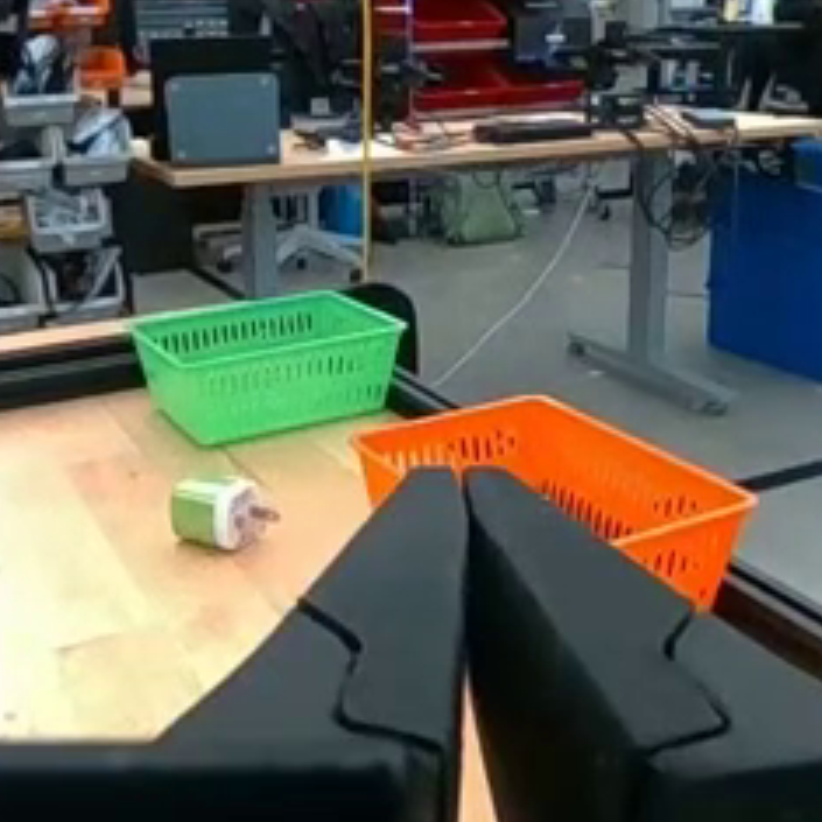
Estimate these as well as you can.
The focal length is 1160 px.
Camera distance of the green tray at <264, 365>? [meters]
Its depth is about 0.677 meters.
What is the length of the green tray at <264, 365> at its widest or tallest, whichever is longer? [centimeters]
Around 15.4 centimeters, longest side.
